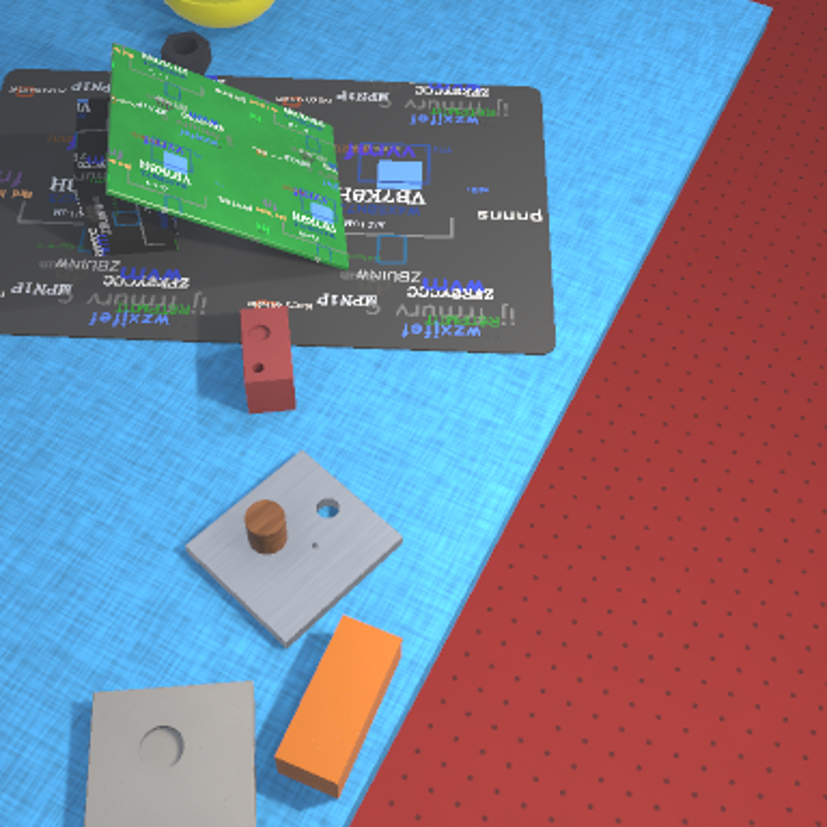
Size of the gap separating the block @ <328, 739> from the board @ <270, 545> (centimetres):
1.8
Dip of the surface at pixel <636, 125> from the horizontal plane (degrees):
0
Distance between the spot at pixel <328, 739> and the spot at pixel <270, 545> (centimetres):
13.6
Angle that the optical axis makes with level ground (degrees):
55
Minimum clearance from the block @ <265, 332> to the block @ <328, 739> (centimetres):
17.6
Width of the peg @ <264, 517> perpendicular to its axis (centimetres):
2.6
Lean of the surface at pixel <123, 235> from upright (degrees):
0
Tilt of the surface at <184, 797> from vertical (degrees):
90
